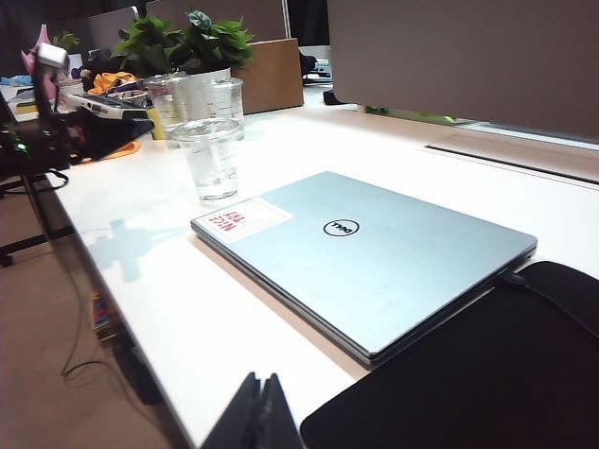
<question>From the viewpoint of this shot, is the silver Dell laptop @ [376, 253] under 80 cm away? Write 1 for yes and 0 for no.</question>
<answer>1</answer>
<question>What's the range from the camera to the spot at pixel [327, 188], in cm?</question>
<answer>58.4</answer>
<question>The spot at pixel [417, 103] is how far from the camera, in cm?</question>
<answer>90.2</answer>
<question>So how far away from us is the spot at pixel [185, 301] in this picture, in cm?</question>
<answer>41.9</answer>
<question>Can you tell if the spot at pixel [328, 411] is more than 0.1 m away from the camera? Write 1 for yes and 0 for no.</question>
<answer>1</answer>
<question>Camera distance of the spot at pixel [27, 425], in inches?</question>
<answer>47.4</answer>
